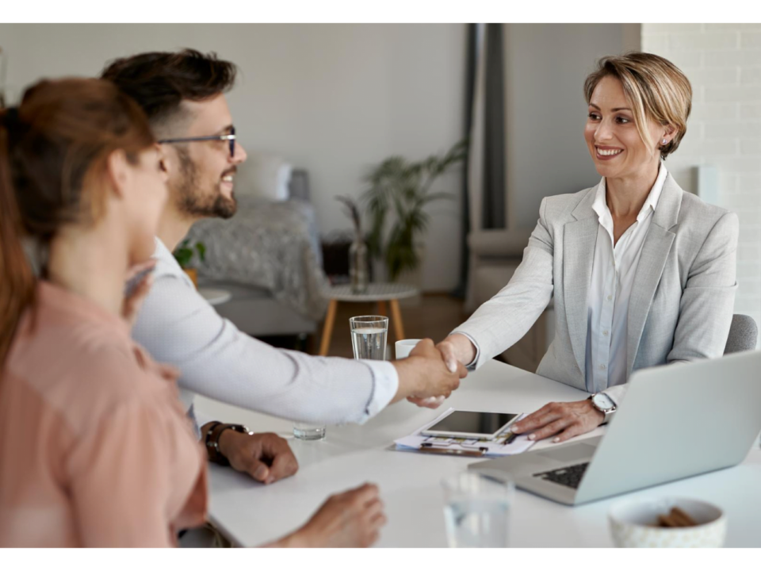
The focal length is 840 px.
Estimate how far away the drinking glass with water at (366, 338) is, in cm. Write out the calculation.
Edges: (368, 315), (368, 359)
Real size ≈ 8.4 cm
Size in pixels = 359 - 315 = 44 px
Distance = focal length * real size / size in pixels = 840 * 8.4 / 44 = 160.4 cm
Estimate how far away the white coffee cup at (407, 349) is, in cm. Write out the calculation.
Edges: (395, 342), (419, 342)
Real size ≈ 4.8 cm
Size in pixels = 419 - 395 = 24 px
Distance = focal length * real size / size in pixels = 840 * 4.8 / 24 = 168.0 cm
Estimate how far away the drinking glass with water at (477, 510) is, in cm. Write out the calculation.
Edges: (476, 474), (476, 548)
Real size ≈ 7.9 cm
Size in pixels = 548 - 474 = 74 px
Distance = focal length * real size / size in pixels = 840 * 7.9 / 74 = 89.7 cm
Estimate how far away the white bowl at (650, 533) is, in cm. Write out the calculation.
Edges: (608, 523), (727, 523)
Real size ≈ 12.1 cm
Size in pixels = 727 - 608 = 119 px
Distance = focal length * real size / size in pixels = 840 * 12.1 / 119 = 85.4 cm
